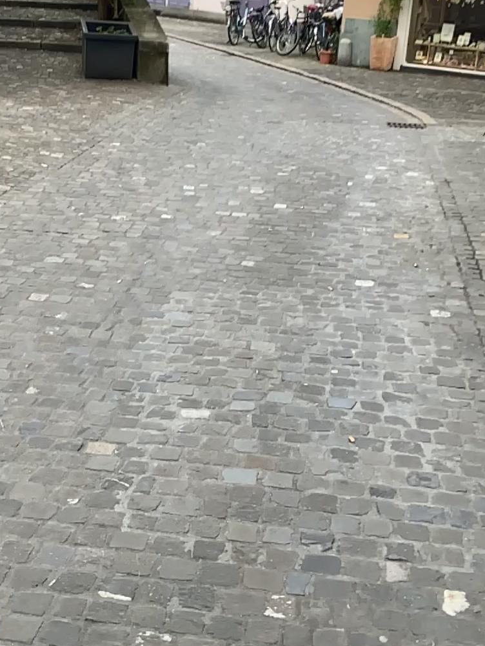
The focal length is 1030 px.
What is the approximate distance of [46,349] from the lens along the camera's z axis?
408 cm

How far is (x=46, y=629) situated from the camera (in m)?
2.45

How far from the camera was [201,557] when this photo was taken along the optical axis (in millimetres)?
2777

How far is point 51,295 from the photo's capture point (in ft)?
15.1

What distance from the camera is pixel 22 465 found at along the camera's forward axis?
319cm

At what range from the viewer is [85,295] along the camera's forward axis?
4.63 meters

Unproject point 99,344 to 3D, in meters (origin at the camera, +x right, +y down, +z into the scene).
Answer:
(-0.58, 0.09, 4.16)

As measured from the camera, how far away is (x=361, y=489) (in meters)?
3.17

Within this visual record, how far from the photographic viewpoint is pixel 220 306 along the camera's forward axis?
4.60 meters

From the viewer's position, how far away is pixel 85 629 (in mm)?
2455

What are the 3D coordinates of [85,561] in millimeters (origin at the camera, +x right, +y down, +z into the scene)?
(-410, 623, 2717)

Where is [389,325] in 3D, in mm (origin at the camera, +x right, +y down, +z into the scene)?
(637, 8, 4477)
